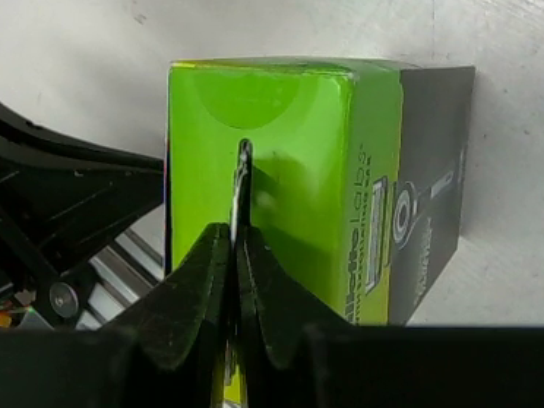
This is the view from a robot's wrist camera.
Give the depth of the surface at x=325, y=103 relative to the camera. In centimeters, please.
It's about 13.6 cm away.
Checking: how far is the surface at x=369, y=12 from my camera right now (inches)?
About 12.5 in.
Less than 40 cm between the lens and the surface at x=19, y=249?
Yes
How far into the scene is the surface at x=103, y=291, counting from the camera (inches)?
Close to 17.9 in.
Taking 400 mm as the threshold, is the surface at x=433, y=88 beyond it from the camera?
No
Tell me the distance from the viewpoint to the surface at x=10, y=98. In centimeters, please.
Estimated at 45.3 cm.
